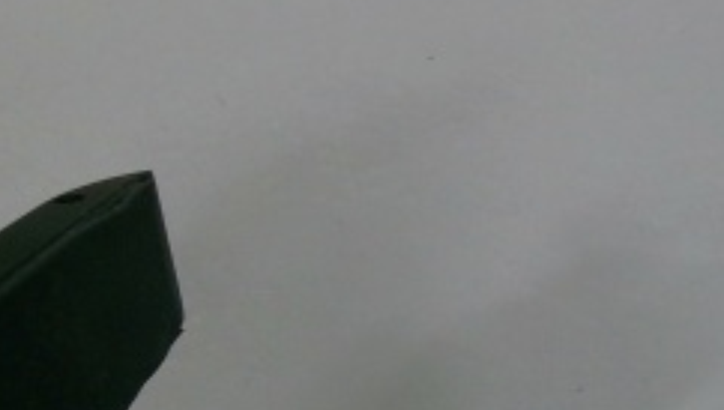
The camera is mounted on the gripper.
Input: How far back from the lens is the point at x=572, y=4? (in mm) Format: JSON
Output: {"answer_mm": 204}
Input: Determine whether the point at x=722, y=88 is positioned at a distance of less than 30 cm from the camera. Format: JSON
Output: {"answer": true}
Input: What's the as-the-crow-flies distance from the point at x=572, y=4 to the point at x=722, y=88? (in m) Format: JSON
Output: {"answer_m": 0.054}
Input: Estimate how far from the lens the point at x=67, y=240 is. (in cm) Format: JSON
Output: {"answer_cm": 7.4}
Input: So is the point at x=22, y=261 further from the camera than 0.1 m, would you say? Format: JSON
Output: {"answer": false}
